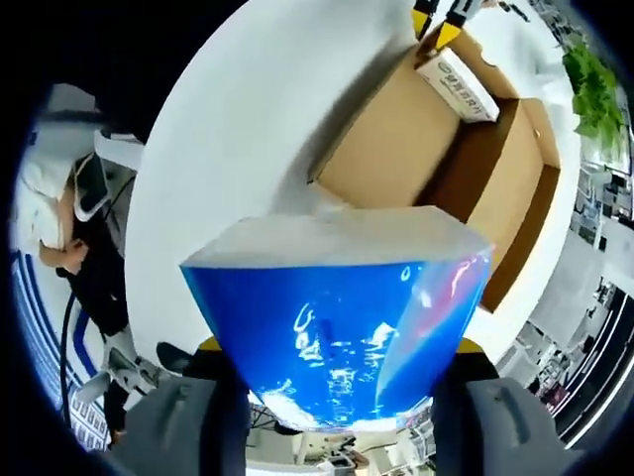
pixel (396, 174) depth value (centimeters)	25.5
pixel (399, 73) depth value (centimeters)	21.0
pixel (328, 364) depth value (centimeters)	5.8
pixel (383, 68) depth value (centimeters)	20.6
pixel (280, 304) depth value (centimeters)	5.4
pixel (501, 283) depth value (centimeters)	24.4
